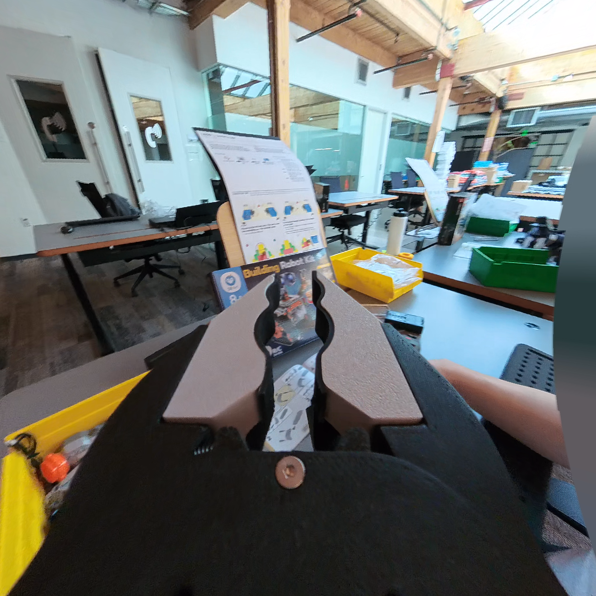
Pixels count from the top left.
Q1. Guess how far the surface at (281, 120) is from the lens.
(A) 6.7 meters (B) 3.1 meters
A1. B

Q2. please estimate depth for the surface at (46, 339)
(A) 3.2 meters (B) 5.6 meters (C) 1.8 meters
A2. C

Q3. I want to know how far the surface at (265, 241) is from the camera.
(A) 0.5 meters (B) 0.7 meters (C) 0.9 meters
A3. B

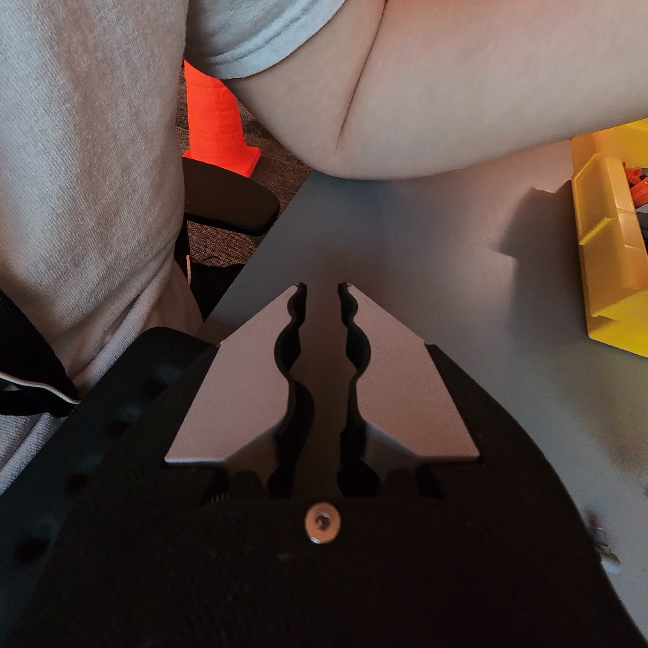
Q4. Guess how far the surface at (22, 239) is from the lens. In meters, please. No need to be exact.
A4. 0.1 meters.

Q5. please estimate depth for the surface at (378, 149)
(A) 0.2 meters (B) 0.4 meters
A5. A

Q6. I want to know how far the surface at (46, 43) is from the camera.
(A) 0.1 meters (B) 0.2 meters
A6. A

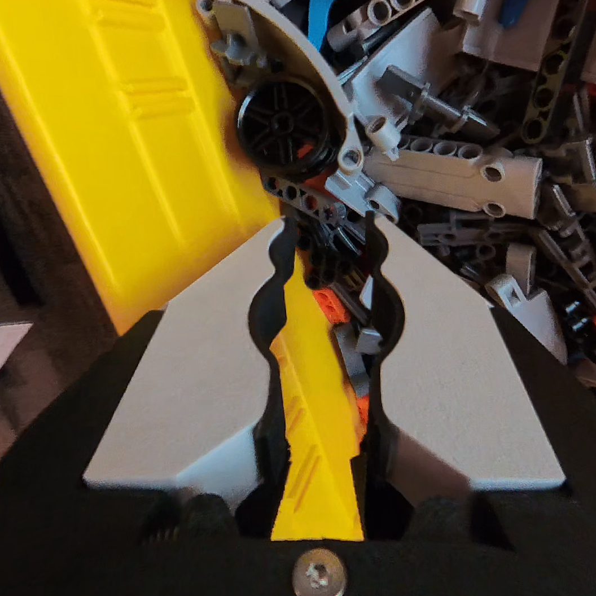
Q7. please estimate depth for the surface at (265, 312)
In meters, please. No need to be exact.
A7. 0.1 meters.

